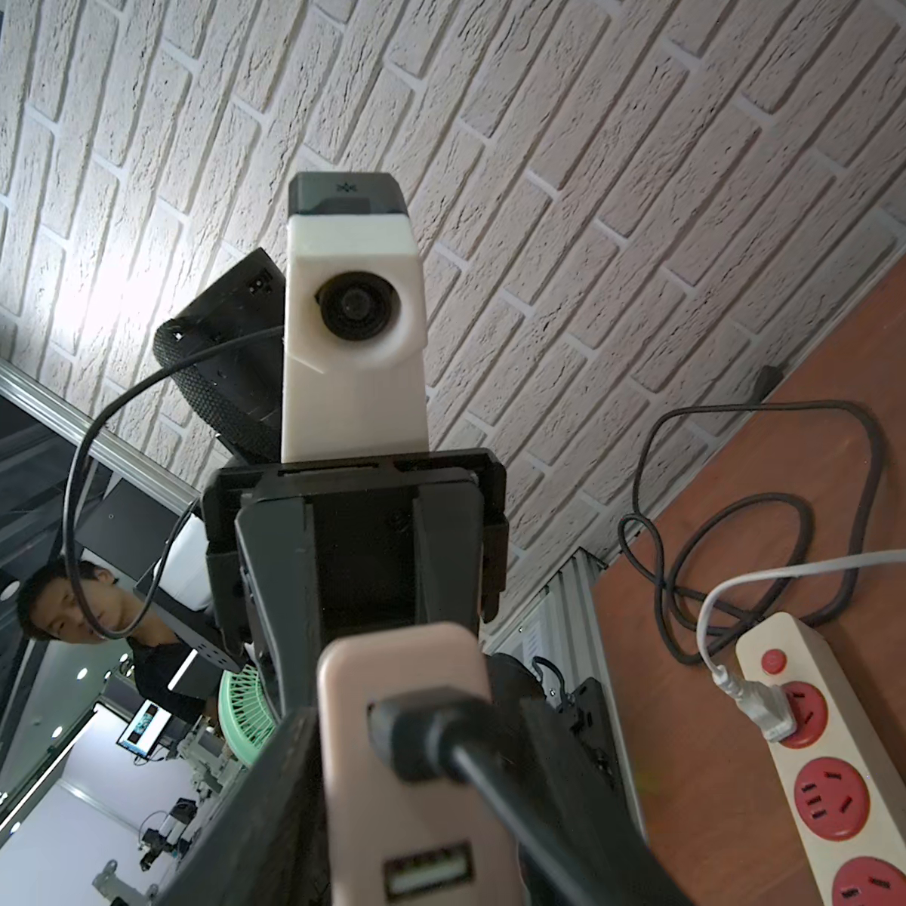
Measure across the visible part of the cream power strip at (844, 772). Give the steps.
Actual size ≈ 5.6 cm
Endpoints: (788, 803), (886, 751)
Apparent size = √((886 − 788)² + (803 − 751)²) = 111 px
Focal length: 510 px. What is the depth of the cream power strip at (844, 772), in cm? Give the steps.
Depth = focal length × actual size / apparent size = 510 × 5.6 / 111 = 25.7 cm
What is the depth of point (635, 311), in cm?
57.8
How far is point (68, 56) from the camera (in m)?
0.584
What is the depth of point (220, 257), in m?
0.639
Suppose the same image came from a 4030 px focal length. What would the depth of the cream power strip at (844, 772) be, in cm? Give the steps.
Depth = focal length × actual size / apparent size = 4030 × 5.6 / 111 = 203.3 cm
